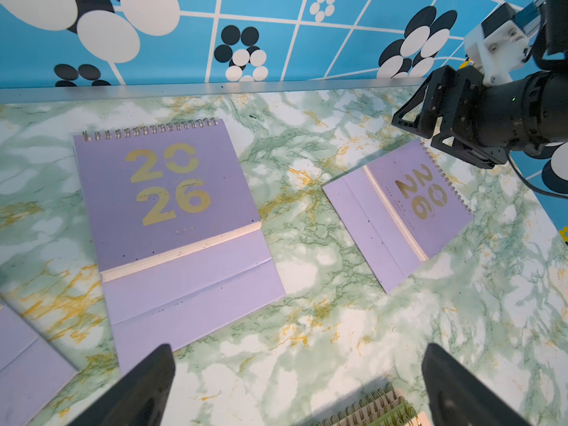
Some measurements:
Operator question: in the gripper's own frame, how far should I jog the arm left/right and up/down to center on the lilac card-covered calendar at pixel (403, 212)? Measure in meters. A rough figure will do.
right: 0.16 meters, down: 0.08 meters
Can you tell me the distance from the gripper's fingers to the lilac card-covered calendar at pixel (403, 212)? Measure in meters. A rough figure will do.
around 0.33 meters
